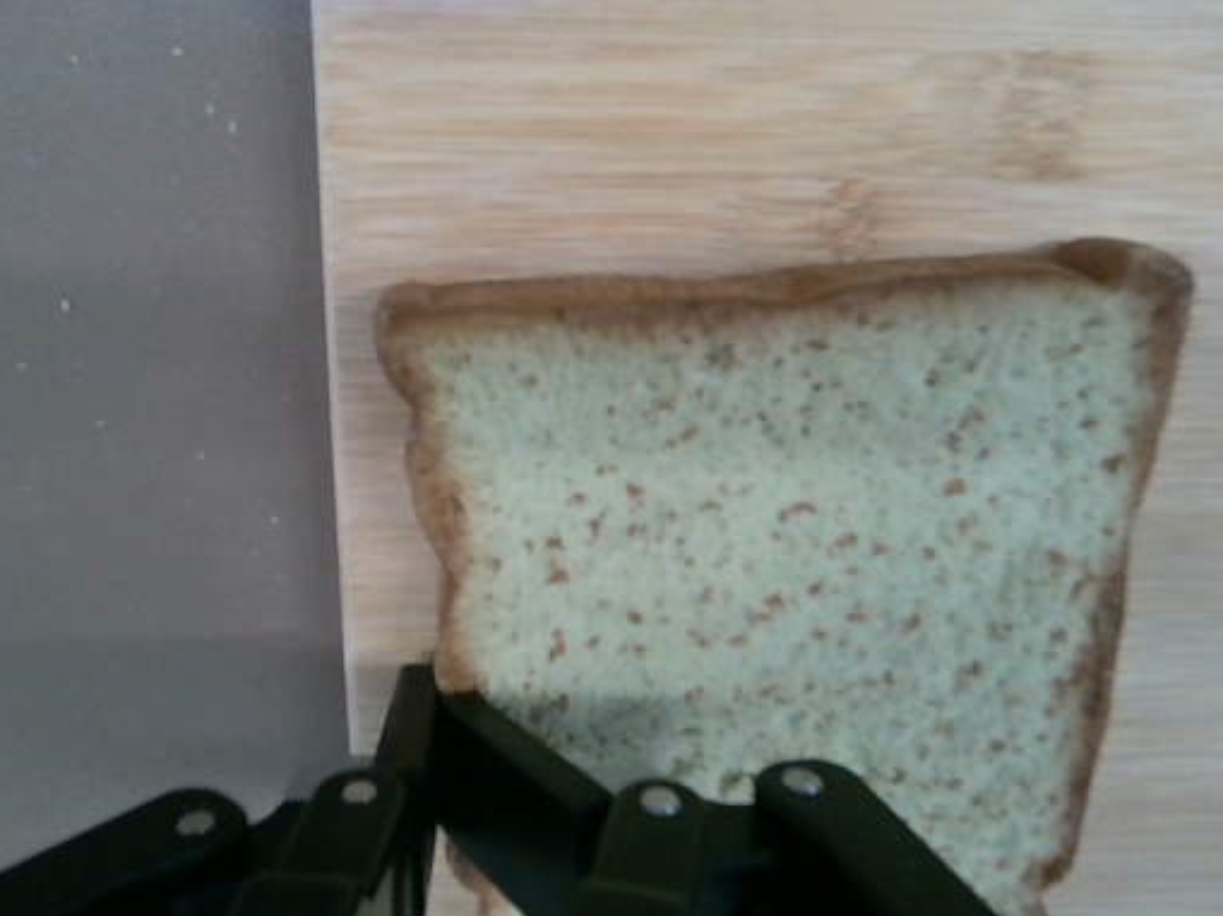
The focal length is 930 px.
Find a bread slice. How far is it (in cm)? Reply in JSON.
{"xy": [755, 520], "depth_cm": 15.9}
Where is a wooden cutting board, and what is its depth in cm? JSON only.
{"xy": [647, 34], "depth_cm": 13.6}
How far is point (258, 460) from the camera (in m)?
0.167
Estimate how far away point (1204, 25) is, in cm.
13.7
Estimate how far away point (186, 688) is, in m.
0.180
